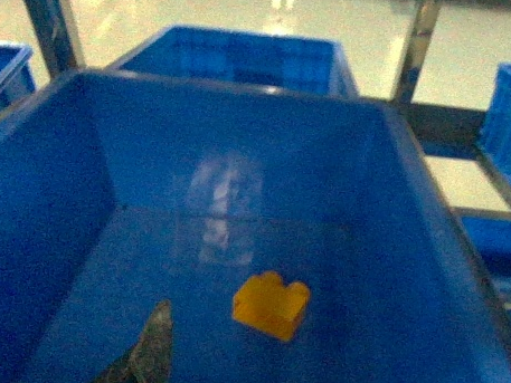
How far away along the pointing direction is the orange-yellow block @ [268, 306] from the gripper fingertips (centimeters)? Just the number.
26.8
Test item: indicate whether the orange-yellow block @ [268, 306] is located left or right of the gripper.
left
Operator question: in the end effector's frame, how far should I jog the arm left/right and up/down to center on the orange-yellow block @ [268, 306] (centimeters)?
left 4.8 and down 19.3
